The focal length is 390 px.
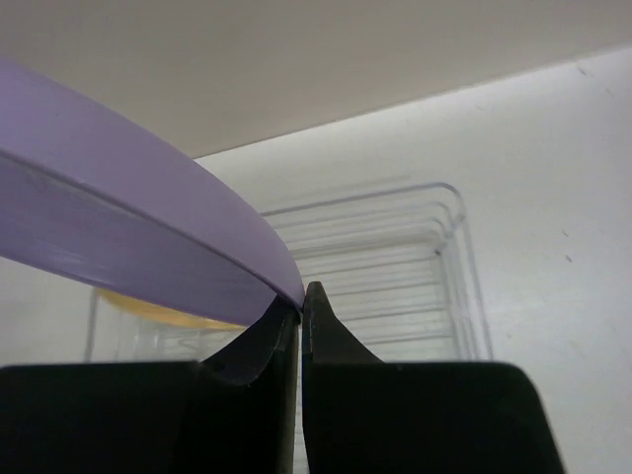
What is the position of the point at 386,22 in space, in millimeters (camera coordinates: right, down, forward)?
(73, -232, 413)

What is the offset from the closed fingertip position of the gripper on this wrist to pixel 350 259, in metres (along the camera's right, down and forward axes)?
(0.045, 0.005, 0.332)

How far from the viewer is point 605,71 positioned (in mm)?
477

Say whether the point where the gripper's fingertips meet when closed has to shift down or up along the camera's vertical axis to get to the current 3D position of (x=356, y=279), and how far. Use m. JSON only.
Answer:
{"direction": "down", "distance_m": 0.029}

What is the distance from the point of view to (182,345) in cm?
49.8

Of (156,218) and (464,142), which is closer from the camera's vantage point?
(156,218)

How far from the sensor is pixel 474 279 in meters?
0.436

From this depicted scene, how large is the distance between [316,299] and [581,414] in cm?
38.5

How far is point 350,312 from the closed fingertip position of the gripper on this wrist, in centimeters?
32.0

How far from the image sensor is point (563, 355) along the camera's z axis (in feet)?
1.281

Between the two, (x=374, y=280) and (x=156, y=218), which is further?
(x=374, y=280)

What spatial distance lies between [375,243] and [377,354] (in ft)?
0.428

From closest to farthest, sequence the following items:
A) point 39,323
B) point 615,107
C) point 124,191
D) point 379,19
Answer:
point 124,191 < point 379,19 < point 615,107 < point 39,323

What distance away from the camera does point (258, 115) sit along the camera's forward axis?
20.71 inches

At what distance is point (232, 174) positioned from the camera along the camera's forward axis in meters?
0.567

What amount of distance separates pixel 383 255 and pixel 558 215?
0.657 ft

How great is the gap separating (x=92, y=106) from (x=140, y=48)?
40.0 centimetres

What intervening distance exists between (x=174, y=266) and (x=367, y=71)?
384 millimetres

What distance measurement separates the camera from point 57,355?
0.540m

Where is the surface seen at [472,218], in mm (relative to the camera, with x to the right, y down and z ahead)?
(182, -25, 459)

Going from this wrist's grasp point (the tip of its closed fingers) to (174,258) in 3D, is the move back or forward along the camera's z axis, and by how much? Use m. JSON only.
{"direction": "forward", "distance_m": 0.034}

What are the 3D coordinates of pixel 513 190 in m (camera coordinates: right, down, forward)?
(0.230, -0.059, 0.457)

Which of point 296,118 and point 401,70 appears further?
point 296,118

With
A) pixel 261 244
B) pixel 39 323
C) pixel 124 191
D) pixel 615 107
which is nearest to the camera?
pixel 124 191

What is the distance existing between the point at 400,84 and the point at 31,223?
1.477ft

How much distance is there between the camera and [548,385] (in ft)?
1.263

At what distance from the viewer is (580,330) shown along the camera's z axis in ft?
1.292
